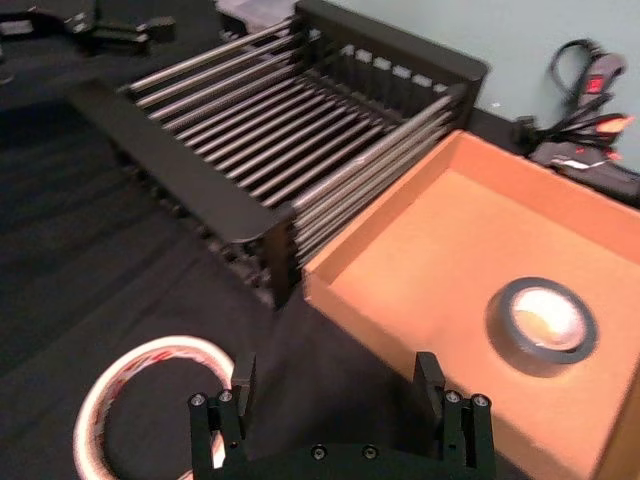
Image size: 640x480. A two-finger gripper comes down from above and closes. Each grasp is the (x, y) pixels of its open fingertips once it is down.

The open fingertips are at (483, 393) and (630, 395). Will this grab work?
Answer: No

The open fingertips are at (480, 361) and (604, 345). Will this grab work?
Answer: Yes

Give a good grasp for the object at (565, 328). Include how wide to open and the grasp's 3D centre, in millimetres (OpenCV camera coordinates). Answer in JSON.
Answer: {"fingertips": [[479, 290], [593, 378]], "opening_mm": 83, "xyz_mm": [138, 56, 258]}

